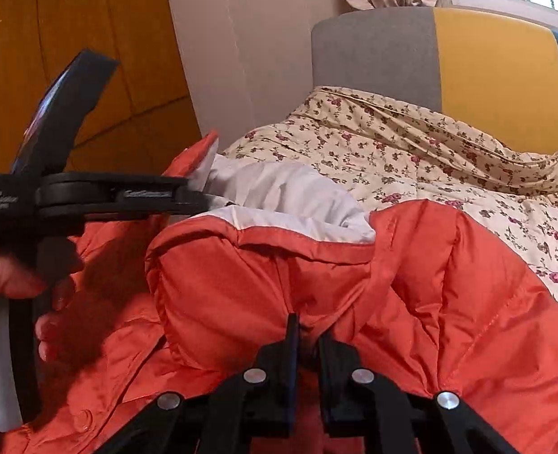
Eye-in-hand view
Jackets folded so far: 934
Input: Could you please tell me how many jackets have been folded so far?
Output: 934 jackets
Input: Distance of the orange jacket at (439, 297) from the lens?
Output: 132 mm
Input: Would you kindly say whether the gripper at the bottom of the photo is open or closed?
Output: It is nearly closed, with its two tips close together at the fabric.
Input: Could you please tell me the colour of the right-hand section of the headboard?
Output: Mustard yellow
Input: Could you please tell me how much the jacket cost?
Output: I'm sorry, but I can't tell the jacket's price from the photo.
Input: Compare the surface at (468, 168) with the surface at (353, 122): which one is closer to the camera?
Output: The surface at (468, 168)
